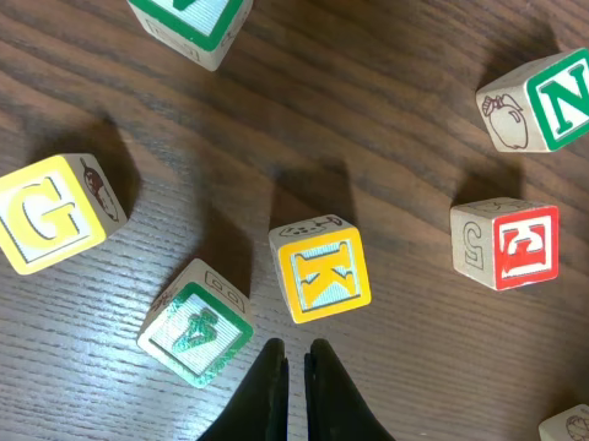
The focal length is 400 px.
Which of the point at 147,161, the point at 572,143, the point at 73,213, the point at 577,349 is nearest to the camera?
the point at 73,213

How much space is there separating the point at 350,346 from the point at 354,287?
0.050 m

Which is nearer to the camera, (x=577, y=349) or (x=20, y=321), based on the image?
(x=20, y=321)

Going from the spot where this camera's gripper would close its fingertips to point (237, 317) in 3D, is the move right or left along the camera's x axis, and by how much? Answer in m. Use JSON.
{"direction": "left", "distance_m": 0.019}

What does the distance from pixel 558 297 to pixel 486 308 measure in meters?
0.041

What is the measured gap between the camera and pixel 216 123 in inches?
6.15

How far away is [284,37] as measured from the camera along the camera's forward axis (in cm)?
15.5

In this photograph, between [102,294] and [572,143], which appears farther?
[572,143]

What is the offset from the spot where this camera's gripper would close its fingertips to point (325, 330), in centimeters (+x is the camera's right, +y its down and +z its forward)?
(1.5, 1.5, 8.4)

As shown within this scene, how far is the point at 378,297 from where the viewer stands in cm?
18.1

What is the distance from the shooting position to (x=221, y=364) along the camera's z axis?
141mm

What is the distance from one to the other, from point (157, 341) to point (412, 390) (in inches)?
4.94

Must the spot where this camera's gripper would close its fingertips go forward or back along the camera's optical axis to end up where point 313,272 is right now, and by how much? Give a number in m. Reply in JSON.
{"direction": "forward", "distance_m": 0.046}

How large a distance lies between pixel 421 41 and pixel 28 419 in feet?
0.741

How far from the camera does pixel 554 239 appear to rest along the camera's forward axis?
0.515 feet

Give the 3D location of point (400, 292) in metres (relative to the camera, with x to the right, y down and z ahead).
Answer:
(0.049, 0.033, 0.183)

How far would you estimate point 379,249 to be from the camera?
17.7 centimetres

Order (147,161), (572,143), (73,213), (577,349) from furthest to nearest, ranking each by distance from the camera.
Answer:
(577,349)
(572,143)
(147,161)
(73,213)

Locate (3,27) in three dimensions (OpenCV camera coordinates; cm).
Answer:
(-10.2, -6.8, 13.8)

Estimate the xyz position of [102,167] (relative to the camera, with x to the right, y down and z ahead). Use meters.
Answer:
(-0.073, -0.020, 0.151)

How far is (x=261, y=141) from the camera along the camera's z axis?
0.526ft

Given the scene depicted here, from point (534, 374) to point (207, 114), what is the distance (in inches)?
8.04

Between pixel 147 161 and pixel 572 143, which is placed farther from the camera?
pixel 572 143

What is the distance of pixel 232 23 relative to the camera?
4.97 inches

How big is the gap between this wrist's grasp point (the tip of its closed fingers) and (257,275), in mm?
76

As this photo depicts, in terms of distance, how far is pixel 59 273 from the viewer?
15.5 centimetres

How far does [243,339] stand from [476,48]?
0.154 meters
